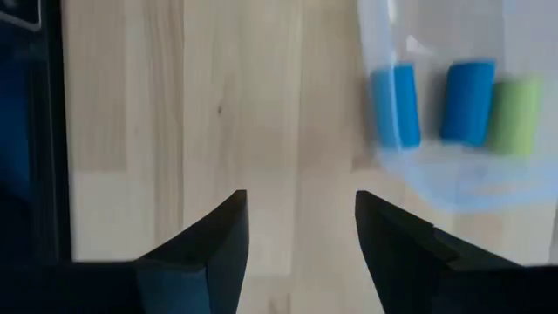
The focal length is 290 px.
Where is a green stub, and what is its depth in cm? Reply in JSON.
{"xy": [514, 117], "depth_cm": 21.5}
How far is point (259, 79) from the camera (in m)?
0.230
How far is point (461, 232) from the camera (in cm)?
25.2
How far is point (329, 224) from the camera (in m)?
0.247
